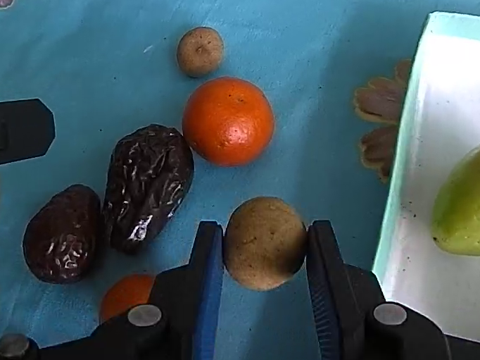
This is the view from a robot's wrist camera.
Prompt: Working up from the photo's lower edge, would the small round brown fruit located at (x=263, y=244) be met sooner than the dark date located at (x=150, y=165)?
Response: yes

Prompt: Would it be a mistake to describe the small round brown fruit located at (x=263, y=244) as being to the right of the dark date in this photo?
Response: no

Prompt: Towing the small round brown fruit located at (x=263, y=244) and the dark date away from the lens together, is the dark date the trailing one?
Response: no

Prompt: Treating the image as a 2D array with row 0 at the bottom, is the small round brown fruit located at (x=263, y=244) in a higher-numbered row than the dark date?
Response: no

Prompt: When the dark date is pulled away from the small round brown fruit located at (x=263, y=244), which side of the dark date goes last, right or left?
Response: right

Prompt: To touch the small round brown fruit located at (x=263, y=244), would the camera have to travel farther than the dark date is from it?
Response: no

